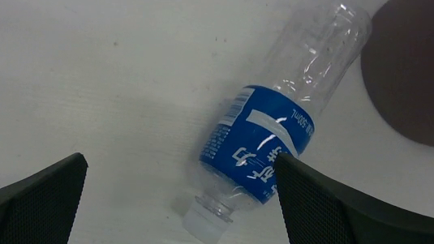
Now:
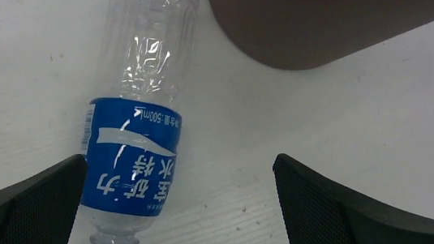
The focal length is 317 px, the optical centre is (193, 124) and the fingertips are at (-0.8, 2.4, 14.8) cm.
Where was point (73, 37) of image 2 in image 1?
[240, 30]
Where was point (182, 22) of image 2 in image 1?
[353, 52]
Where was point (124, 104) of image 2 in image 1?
[281, 99]
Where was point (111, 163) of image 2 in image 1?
[254, 141]
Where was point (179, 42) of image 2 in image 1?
[344, 68]
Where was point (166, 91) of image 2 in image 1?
[314, 104]
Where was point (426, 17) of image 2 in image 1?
out of view
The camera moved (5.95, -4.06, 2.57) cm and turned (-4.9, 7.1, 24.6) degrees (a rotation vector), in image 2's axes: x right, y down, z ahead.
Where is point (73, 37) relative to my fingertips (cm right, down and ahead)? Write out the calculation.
Match in image 1: (240, 30)
Lens distortion: small
With the camera's turn undone = (240, 30) rotated by (4.9, -7.1, -24.6) degrees = (152, -2)
Disparity in x = 152 - 73 = 79 px
Pixels from centre = 152 - 193 = -41 px
Depth = (focal length · move right - pixels from centre · move ahead) / disparity = (317 · 5.95 - (-41) · 2.57) / 79 = (1886.15 - (-105.37)) / 79 = 1991.52 / 79 = 25.2 cm
Right of the camera = (x - centre x) · depth / focal length = (73 - 193) · 25.2 / 317 = -9.5 cm
Down from the camera = (y - centre y) · depth / focal length = (37 - 124) · 25.2 / 317 = -6.9 cm
Offset = (right, down, depth) - fingertips = (-9.5, -6.9, 25.2) - (-0.8, 2.4, 14.8) = (-8.7, -9.3, 10.4) cm
Between the fingers? no
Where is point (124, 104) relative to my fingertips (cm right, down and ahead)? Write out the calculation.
Match in image 1: (281, 99)
Lens distortion: small
With the camera's turn undone = (281, 99) rotated by (4.9, -7.1, -24.6) degrees = (218, 47)
Disparity in x = 218 - 124 = 94 px
Pixels from centre = 218 - 193 = 25 px
Depth = (focal length · move right - pixels from centre · move ahead) / disparity = (317 · 5.95 - 25 · 2.57) / 94 = (1886.15 - 64.25) / 94 = 1821.9 / 94 = 19.4 cm
Right of the camera = (x - centre x) · depth / focal length = (124 - 193) · 19.4 / 317 = -4.2 cm
Down from the camera = (y - centre y) · depth / focal length = (104 - 124) · 19.4 / 317 = -1.2 cm
Offset = (right, down, depth) - fingertips = (-4.2, -1.2, 19.4) - (-0.8, 2.4, 14.8) = (-3.4, -3.6, 4.6) cm
Between the fingers? no
